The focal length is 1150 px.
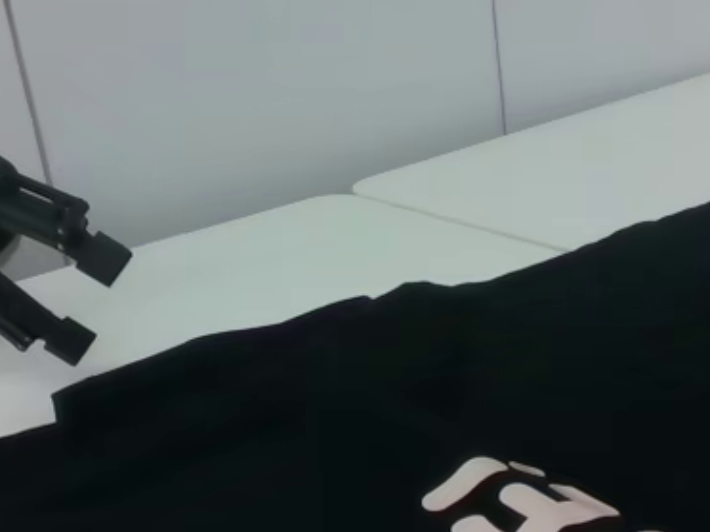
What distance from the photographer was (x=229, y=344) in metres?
0.567

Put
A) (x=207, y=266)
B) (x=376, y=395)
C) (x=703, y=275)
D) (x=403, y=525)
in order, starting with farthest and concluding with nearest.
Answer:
(x=207, y=266)
(x=703, y=275)
(x=376, y=395)
(x=403, y=525)

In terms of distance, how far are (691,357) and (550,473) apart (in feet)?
0.375

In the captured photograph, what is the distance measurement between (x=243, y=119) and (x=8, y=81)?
0.176 metres

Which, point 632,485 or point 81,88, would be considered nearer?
point 632,485

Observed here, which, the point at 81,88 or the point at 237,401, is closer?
the point at 237,401

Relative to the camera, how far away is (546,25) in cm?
98.2

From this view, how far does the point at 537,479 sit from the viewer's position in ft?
1.383

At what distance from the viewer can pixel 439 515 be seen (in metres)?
0.409

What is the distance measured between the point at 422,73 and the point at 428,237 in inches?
9.66

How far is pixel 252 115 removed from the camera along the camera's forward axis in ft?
2.871

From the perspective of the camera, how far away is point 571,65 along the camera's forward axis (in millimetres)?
1005

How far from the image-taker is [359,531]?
0.405 m

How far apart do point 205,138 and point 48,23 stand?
0.465 feet

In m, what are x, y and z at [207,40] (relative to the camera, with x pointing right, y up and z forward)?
(-0.108, 0.165, 0.843)

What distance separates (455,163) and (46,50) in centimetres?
32.0

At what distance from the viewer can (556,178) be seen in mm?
825

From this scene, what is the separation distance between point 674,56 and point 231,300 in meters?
0.569

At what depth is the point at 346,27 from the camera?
0.894 meters

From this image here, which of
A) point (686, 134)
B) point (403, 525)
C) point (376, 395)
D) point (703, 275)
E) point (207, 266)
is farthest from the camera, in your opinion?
point (686, 134)

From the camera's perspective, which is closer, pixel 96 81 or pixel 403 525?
pixel 403 525

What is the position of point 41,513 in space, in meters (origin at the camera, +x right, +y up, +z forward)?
(-0.121, -0.096, 0.444)

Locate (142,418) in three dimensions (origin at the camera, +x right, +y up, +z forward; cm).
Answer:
(-9.3, -6.7, 50.4)
